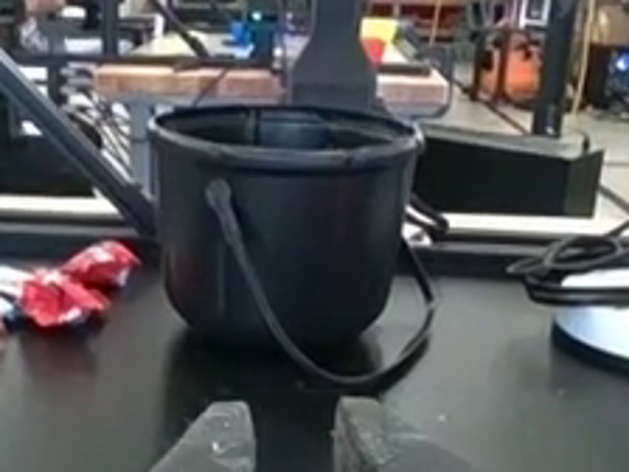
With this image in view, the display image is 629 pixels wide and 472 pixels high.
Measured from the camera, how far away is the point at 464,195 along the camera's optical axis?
262.1 cm

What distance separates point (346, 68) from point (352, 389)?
0.274 meters

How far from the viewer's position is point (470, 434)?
492 millimetres

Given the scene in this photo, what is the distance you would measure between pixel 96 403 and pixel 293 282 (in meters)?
0.132

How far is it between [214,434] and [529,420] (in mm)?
443

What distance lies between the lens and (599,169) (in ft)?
8.854

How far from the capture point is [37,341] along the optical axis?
57.2 centimetres

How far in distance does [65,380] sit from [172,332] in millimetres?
95

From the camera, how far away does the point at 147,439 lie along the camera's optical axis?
45.8 cm

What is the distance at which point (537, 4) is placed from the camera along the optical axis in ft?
16.225

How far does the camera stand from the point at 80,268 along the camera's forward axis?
65.4cm

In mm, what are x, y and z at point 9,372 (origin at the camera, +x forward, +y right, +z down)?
(523, -182, 81)

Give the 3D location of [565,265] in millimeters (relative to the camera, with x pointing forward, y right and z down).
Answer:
(651, 169, 21)

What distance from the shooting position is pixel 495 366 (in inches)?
22.85

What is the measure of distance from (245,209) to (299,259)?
43 mm

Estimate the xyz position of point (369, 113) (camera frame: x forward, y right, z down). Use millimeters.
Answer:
(651, 35, -84)

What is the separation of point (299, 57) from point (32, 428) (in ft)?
1.180

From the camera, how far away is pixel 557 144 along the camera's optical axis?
8.786 feet
